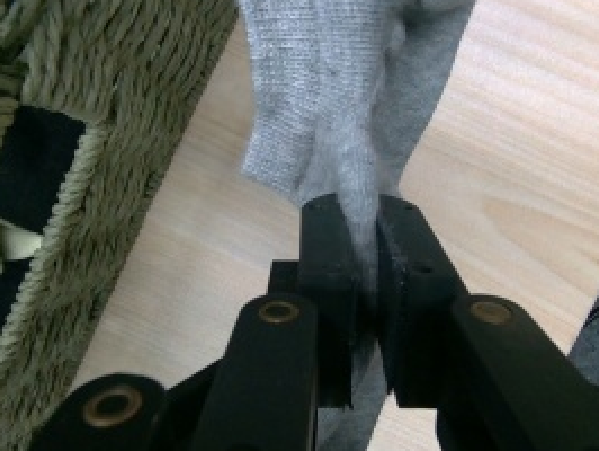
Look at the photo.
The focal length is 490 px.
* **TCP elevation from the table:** 3.5 in.
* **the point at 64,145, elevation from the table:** 1.3 in.
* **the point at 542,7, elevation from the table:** 0.0 in.
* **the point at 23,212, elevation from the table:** 1.6 in.
